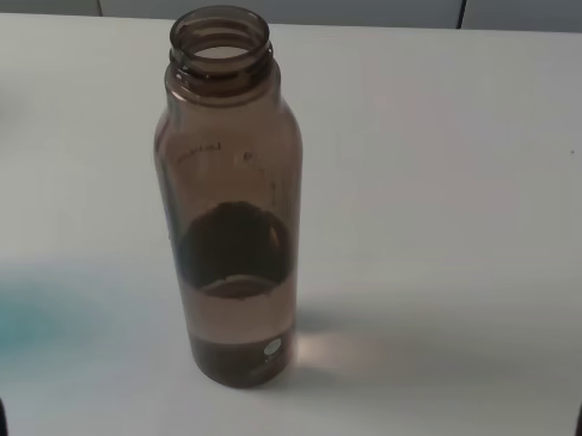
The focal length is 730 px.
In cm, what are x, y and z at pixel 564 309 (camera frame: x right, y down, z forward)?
(16.9, 5.7, 45.8)

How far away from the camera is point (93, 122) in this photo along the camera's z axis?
0.556m

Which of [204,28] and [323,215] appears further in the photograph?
[323,215]

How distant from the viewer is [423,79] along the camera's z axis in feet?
2.004

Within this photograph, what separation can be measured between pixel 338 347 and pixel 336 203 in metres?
0.117

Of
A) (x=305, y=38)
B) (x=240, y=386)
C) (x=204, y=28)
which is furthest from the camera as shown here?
(x=305, y=38)

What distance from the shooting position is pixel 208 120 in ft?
0.908

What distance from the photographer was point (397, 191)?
1.709 feet

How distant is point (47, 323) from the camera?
17.11 inches

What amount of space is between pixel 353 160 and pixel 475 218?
97 mm

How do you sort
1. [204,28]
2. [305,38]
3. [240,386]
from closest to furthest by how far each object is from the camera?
[204,28]
[240,386]
[305,38]

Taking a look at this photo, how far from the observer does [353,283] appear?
18.28 inches

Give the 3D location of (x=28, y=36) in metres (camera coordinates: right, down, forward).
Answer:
(-0.228, -0.158, 0.632)

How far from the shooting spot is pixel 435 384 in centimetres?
41.9

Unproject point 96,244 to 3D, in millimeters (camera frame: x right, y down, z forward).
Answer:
(-128, 17, 477)

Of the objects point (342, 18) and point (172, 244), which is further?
point (342, 18)

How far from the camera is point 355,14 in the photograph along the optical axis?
82.8cm

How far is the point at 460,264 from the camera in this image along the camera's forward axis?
0.478 meters

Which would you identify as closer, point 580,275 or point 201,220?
point 201,220

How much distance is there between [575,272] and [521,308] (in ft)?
0.163

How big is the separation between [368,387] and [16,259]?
0.237 meters

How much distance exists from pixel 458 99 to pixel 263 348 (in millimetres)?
302
